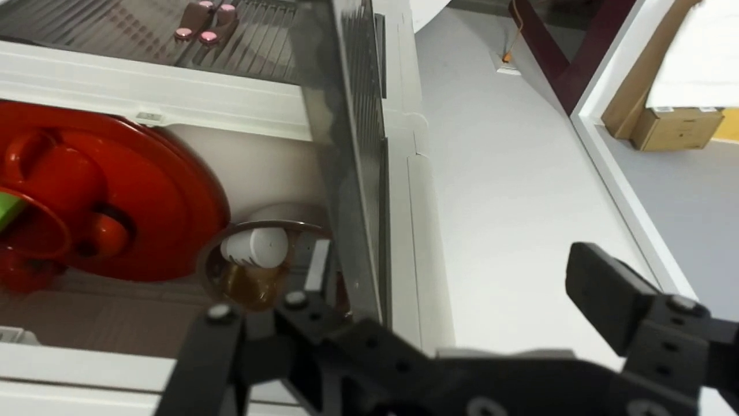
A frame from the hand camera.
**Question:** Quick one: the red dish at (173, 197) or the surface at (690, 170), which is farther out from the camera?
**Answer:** surface at (690, 170)

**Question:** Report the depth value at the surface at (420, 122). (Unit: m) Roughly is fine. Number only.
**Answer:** 0.38

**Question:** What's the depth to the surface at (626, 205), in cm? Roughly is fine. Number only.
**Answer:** 89

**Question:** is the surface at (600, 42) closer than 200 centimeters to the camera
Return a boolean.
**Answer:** True

